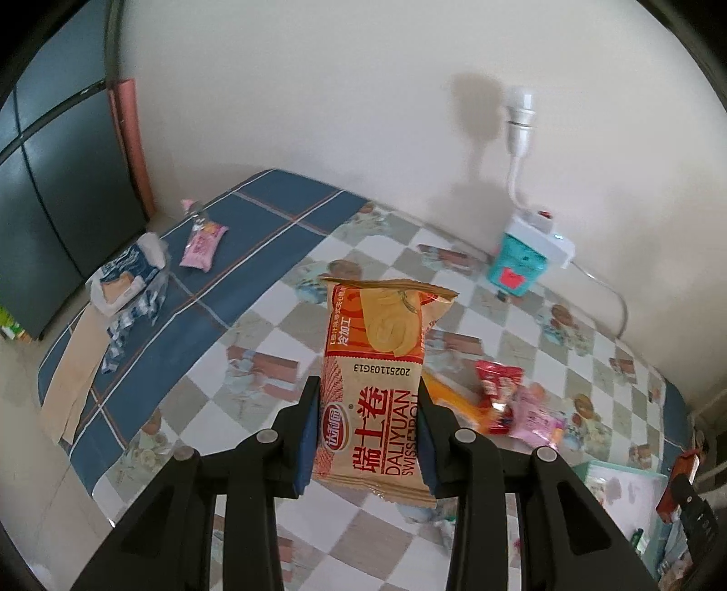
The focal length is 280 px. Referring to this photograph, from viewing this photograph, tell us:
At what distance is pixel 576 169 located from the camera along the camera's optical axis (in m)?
0.281

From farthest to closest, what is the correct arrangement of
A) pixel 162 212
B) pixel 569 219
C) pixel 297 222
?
1. pixel 162 212
2. pixel 297 222
3. pixel 569 219

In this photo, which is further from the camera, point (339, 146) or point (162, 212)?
point (162, 212)

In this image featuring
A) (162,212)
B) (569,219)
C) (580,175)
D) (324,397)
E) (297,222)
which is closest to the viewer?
(324,397)

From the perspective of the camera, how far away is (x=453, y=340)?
0.354 m

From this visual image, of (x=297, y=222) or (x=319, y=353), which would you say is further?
(x=297, y=222)

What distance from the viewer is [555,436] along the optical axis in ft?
0.808

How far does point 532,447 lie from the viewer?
252 millimetres

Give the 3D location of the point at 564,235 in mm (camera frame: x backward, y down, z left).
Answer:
(-360, -128, -333)

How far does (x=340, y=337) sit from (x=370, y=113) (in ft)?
1.517

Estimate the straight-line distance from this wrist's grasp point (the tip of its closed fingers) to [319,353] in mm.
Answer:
199

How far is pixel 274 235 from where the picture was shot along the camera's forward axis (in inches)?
17.23

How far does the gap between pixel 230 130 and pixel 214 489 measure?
2.609 ft

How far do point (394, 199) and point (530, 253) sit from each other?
10.65 inches

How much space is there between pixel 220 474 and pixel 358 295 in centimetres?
8.3

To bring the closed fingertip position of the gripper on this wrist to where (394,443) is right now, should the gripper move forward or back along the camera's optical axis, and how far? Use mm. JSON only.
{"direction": "back", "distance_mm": 40}

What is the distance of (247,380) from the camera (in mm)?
290

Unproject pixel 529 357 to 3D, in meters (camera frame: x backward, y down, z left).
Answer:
(-0.350, 0.065, -0.243)

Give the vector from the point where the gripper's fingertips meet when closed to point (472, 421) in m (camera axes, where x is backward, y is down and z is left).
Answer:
(-0.101, 0.067, -0.103)

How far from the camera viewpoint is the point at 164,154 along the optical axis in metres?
0.772

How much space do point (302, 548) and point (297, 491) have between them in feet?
0.730

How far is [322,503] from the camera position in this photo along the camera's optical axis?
22.4cm

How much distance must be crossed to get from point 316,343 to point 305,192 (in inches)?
13.69

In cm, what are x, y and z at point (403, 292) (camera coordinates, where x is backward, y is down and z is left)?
(-11.1, -0.8, -1.6)

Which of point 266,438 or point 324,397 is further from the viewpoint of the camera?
point 324,397

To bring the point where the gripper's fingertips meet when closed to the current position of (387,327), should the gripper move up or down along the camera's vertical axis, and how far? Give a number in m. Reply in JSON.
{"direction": "up", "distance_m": 0.029}

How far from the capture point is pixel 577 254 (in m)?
0.366
